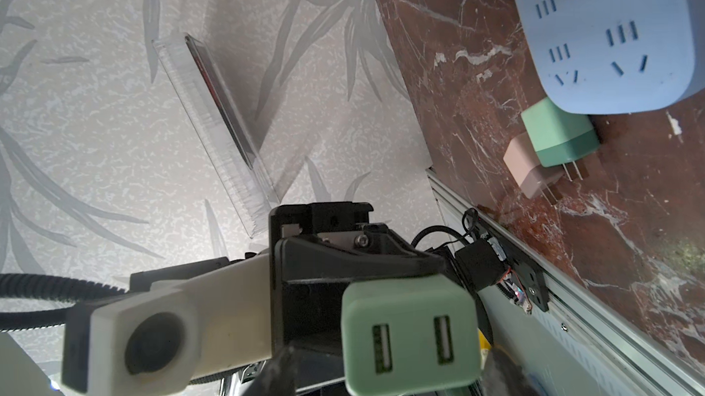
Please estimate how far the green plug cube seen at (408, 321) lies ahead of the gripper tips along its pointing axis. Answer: 0.007 metres.
